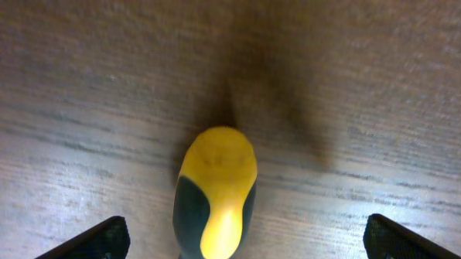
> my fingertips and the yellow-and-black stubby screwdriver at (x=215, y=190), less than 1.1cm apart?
no
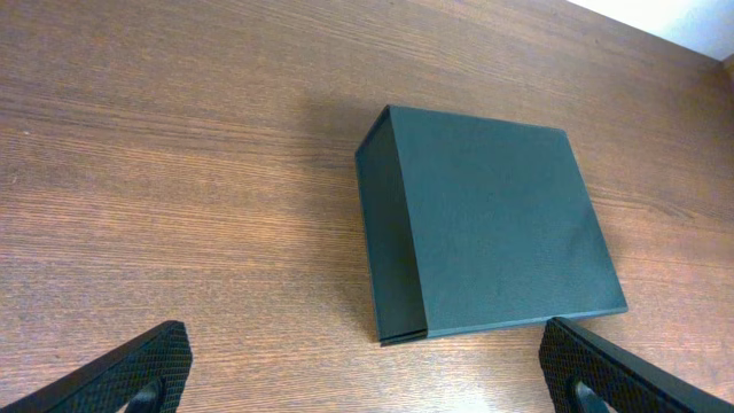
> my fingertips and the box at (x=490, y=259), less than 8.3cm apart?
no
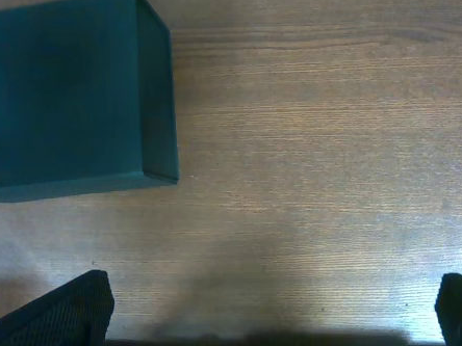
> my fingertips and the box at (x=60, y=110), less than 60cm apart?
yes
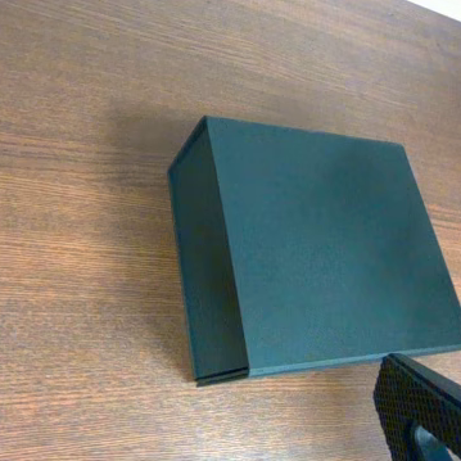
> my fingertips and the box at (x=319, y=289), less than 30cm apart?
yes
